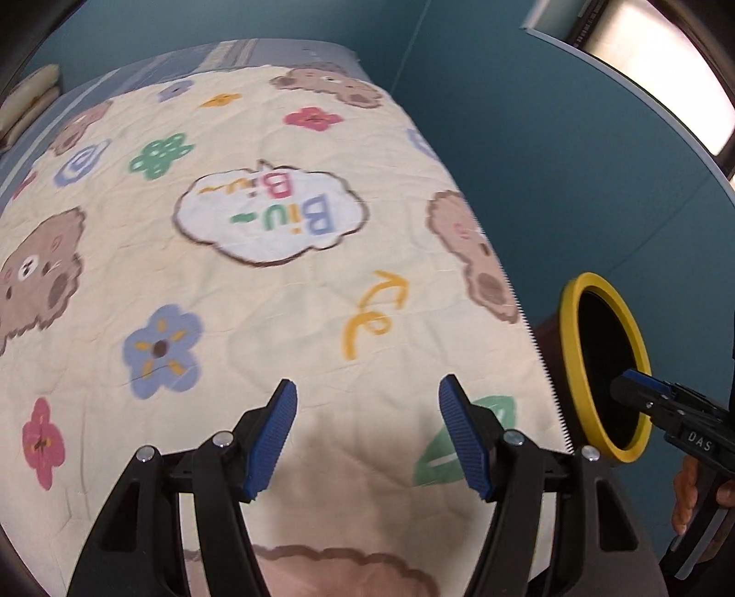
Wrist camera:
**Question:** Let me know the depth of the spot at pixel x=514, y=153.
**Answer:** Approximately 63 cm

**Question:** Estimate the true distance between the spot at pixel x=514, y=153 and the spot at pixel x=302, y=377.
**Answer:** Approximately 81 cm

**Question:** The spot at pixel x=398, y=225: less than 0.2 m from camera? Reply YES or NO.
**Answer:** NO

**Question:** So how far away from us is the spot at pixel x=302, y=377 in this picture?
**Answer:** Approximately 19 cm

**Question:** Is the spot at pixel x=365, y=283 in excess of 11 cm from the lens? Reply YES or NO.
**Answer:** YES

